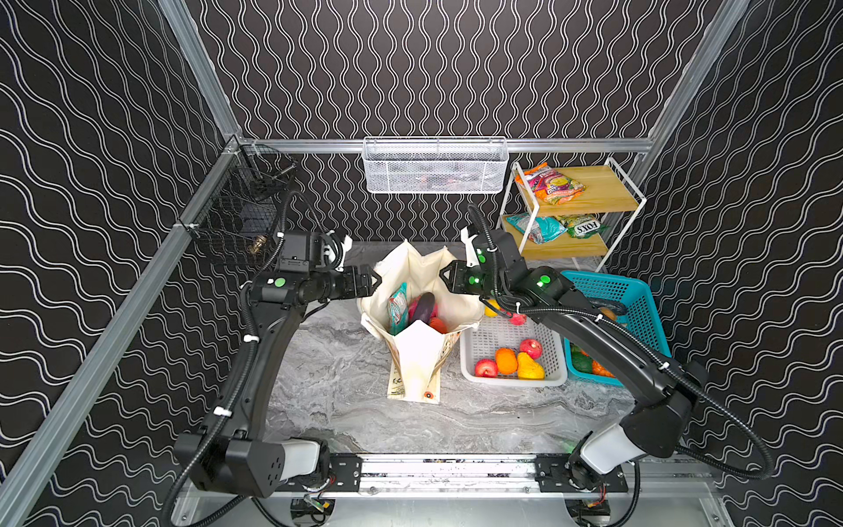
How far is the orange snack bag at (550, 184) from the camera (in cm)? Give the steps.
Actual size ≈ 14.9 cm
Edge pixels: (525, 171), (575, 198)
Apparent size = sqrt((575 - 525)^2 + (198 - 171)^2) = 57 px
Focal length ≈ 330 px
Distance = focal length * actual size / apparent size = 330 * 14.9 / 57 = 86.3 cm
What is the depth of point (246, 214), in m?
0.925
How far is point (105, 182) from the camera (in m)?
0.553
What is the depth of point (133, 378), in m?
0.617
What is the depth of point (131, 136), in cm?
60.6
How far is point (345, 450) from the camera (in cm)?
79.4
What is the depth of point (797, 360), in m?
0.573
